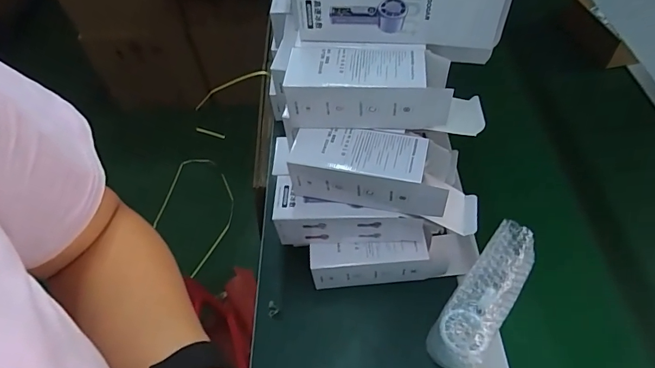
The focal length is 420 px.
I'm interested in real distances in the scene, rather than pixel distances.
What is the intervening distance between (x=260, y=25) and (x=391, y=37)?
3.758ft

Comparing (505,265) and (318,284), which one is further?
(318,284)

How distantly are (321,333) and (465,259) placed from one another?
0.794 ft

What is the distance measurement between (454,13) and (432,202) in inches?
8.37

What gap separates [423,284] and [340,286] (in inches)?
4.75

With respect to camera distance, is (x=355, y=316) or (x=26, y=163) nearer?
(x=26, y=163)

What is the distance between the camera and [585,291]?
0.556 m

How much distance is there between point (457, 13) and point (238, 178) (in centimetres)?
144.2

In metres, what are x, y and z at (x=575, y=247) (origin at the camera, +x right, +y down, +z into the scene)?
(0.346, 0.089, 0.580)

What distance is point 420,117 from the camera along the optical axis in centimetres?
48.6

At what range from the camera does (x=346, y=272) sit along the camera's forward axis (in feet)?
1.891

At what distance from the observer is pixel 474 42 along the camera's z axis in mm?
480

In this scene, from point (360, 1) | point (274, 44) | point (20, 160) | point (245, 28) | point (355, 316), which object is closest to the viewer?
point (20, 160)

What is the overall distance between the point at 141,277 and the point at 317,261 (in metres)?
0.286

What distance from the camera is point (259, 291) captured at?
616mm

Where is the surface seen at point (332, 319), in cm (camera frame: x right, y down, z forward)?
(0.7, 19.6, 60.3)

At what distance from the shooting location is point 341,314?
1.990 feet

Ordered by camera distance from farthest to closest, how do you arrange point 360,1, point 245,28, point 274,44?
point 245,28 → point 274,44 → point 360,1

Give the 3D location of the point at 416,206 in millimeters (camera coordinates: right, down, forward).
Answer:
(107, 27, 500)

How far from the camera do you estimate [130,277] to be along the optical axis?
31.3 centimetres

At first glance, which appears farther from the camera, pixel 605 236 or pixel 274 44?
pixel 274 44

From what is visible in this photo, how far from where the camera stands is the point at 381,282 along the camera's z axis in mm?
604

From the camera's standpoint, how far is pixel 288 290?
0.627 metres
